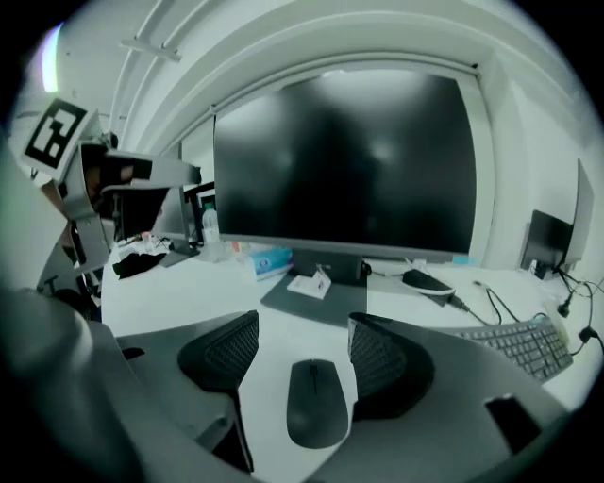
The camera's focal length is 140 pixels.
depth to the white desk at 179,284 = 340 mm
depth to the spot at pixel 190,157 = 1004 mm
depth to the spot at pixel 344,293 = 286 mm
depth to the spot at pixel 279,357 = 169 mm
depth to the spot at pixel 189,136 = 947 mm
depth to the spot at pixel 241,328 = 69 mm
